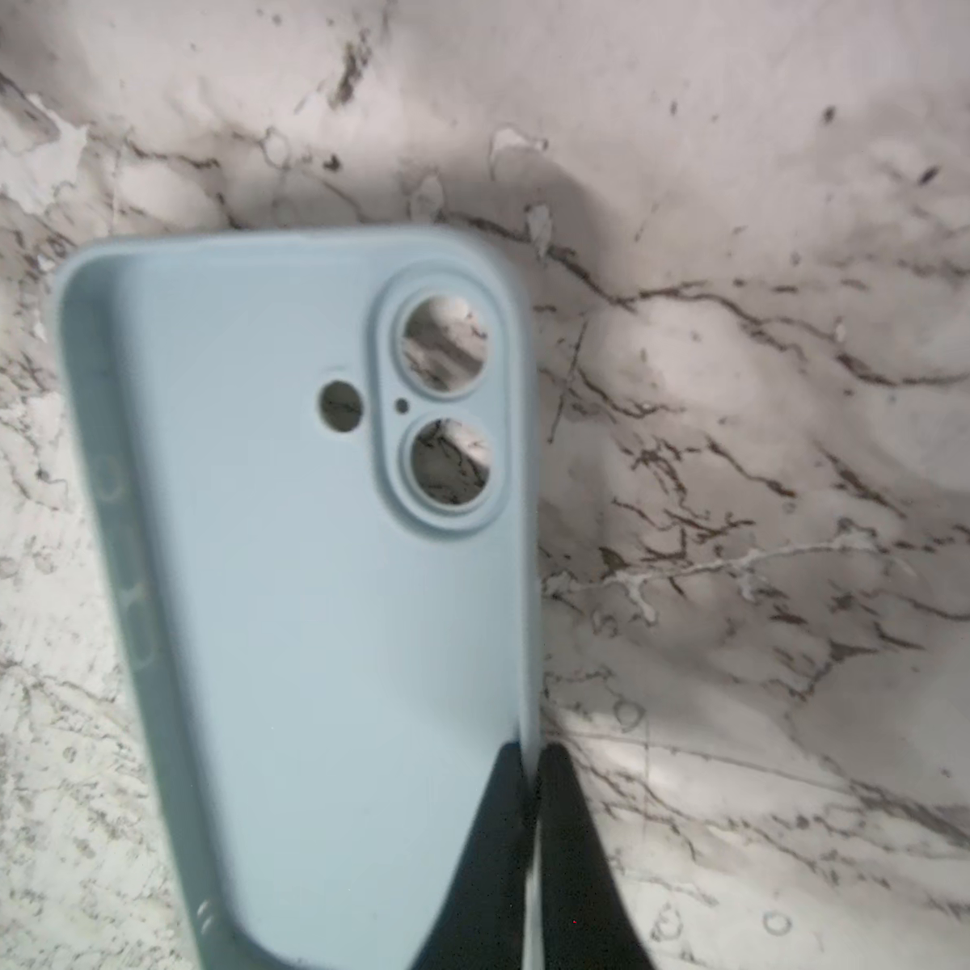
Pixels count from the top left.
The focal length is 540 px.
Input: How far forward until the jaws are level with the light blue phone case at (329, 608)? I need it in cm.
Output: 2.6 cm.
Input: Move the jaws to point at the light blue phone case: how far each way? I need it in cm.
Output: 4.1 cm left and 1.3 cm up.
